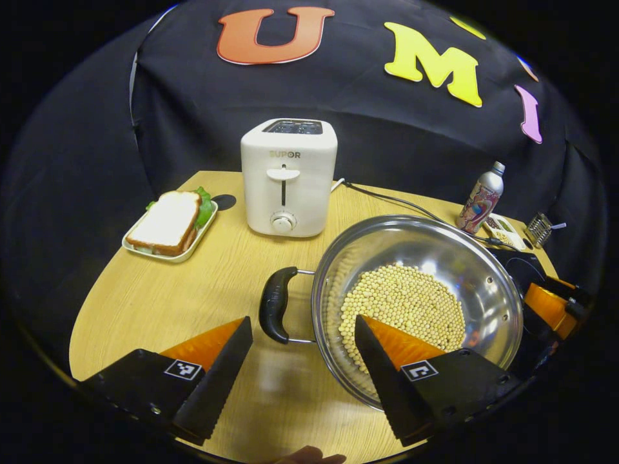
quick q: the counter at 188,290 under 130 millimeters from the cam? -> No
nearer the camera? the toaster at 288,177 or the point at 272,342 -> point at 272,342
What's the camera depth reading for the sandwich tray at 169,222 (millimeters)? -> 248
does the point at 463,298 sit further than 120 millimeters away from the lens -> Yes
